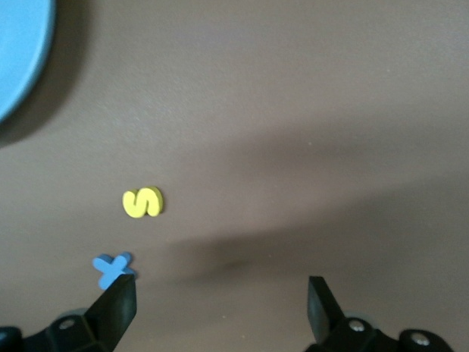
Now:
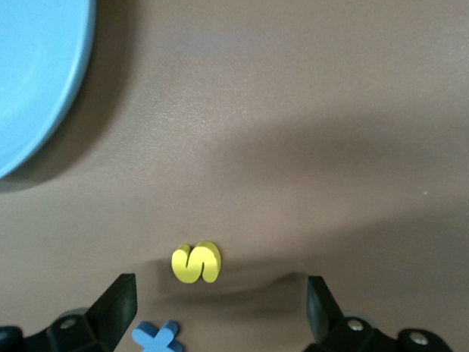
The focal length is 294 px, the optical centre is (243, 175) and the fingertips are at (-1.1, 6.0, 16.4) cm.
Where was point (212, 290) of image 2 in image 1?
[156, 224]
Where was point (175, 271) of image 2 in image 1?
[125, 208]
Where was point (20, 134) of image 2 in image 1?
out of view
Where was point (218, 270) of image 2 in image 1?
[160, 207]
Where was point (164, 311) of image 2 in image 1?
[117, 242]
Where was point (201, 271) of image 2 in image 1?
[146, 207]
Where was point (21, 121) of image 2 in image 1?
out of view
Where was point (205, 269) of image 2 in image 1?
[149, 205]
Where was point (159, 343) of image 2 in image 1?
[115, 268]
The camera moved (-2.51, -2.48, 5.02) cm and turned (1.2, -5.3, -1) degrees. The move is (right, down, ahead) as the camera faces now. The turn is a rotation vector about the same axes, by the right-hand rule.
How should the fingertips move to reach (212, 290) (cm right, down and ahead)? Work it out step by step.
Match in image 1: (156, 224)
Lens distortion: small
Corrected for the turn = (156, 224) rotated by (-1.2, 5.3, 1) degrees = (184, 228)
Shift in y = 228 - 290 = -62 px
Pixels from centre = 228 - 175 = 53 px
Depth = (focal length × move down - pixels from centre × move ahead) / shift = (294 × (-2.48) - 53 × 5.02) / (-62) = (-729.12 - 266.06) / (-62) = -995.18 / (-62) = 16.1 cm
Right of the camera = (x - centre x) × depth / focal length = (212 - 243) × 16.1 / 294 = -1.7 cm
Down from the camera = (y - centre y) × depth / focal length = (290 - 175) × 16.1 / 294 = 6.3 cm
From the fingertips = (right, down, depth) - fingertips = (-1.7, 6.3, 16.1) - (-1.1, 6.0, 16.4) = (-0.6, 0.3, -0.3) cm
Would the fingertips close on that exact spot? yes
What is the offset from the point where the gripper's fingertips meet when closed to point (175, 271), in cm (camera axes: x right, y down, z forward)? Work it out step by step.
Match in image 1: (125, 208)
Lens distortion: small
Corrected for the turn = (125, 208) rotated by (-1.2, 5.3, 1) degrees = (155, 211)
Shift in y = 211 - 271 = -60 px
Pixels from centre = 211 - 175 = 36 px
Depth = (focal length × move down - pixels from centre × move ahead) / shift = (294 × (-2.48) - 36 × 5.02) / (-60) = (-729.12 - 180.72) / (-60) = -909.84 / (-60) = 15.2 cm
Right of the camera = (x - centre x) × depth / focal length = (175 - 243) × 15.2 / 294 = -3.5 cm
Down from the camera = (y - centre y) × depth / focal length = (271 - 175) × 15.2 / 294 = 5.0 cm
From the fingertips = (right, down, depth) - fingertips = (-3.5, 5.0, 15.2) - (-1.1, 6.0, 16.4) = (-2.4, -1.0, -1.2) cm
Would the fingertips close on that exact spot? maybe
